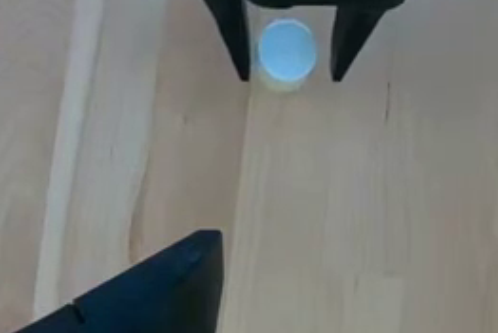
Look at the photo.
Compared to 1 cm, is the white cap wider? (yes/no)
yes

